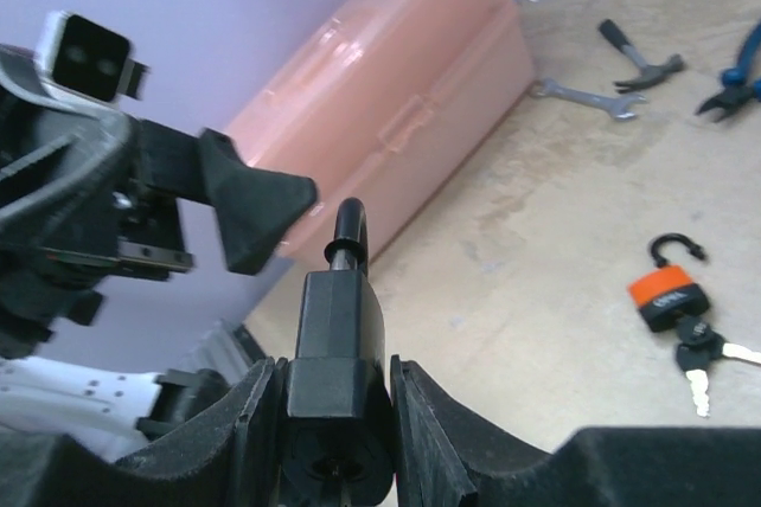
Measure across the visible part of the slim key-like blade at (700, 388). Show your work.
True size ≈ 3.2 cm
Edges: (695, 370), (708, 416)
Apparent size = √((708 − 695)² + (416 − 370)²) = 48 px
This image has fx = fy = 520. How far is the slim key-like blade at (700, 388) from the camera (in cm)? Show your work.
Distance from the camera = focal length × true size / apparent size = 520 × 3.2 / 48 = 34.7 cm
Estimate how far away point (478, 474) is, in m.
0.060
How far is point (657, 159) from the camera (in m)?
0.496
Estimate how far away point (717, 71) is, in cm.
51.3
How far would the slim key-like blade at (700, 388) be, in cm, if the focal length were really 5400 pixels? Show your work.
Distance from the camera = focal length × true size / apparent size = 5400 × 3.2 / 48 = 360.0 cm
